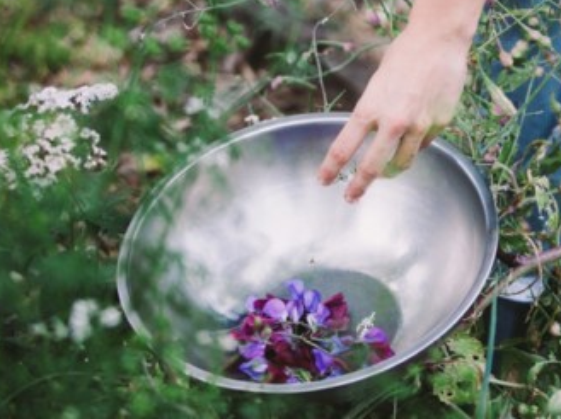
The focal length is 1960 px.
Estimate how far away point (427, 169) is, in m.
1.90
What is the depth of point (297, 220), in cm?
194.3
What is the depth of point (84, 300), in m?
1.76
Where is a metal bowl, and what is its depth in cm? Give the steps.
Location: (306, 241)
Edges: (118, 264), (497, 230)
Span in the image = sqrt((497 - 118)**2 + (264 - 230)**2) = 381 px
Physical span ~ 37.0 cm
Depth = focal length * physical span / span in the image = 1960 * 37.0 / 381 = 190.3 cm
